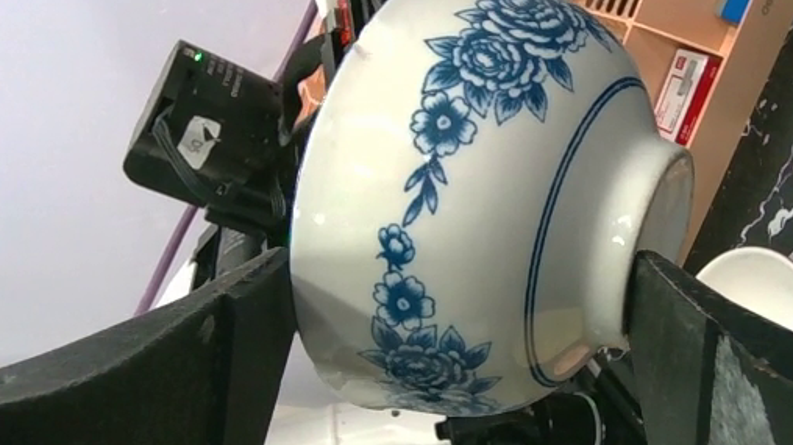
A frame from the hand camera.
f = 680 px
In camera coordinates, the blue-patterned bowl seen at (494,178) has a depth of 13 cm.
